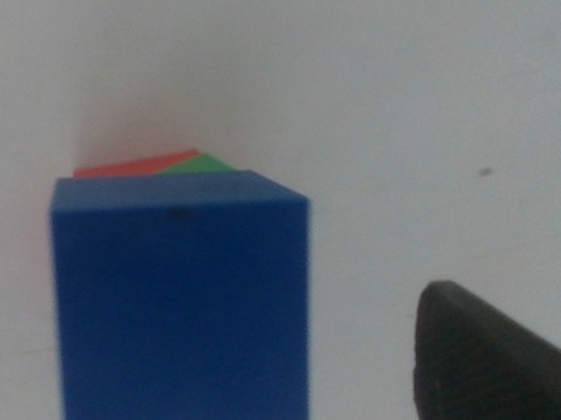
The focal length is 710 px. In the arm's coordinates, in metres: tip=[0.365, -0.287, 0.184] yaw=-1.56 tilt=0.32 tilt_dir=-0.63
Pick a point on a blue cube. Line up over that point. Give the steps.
Blue cube: at (182, 245)
Going straight down, the gripper lands at: (172, 293)
Gap right in the picture ≈ 0.002 m
Gap up in the picture ≈ 0.010 m
Picture right, in the arm's axes = (cos(yaw), sin(yaw)) = (cos(-1.56), sin(-1.56)) = (0.011, -1.000)
Picture up, in the arm's axes = (-sin(yaw), cos(yaw)) = (1.000, 0.011)
Move = gap right · picture right + gap up · picture up = 0.002 · (0.011, -1.000) + 0.010 · (1.000, 0.011) = (0.010, -0.002) m
Target = tip + move = (0.365, -0.287) + (0.010, -0.002) = (0.375, -0.289) m
Distance to move = √(0.010² + (-0.002)²) = 0.010 m
Lined up before moving (within 0.02 m)? 0.010 < 0.02, so yes
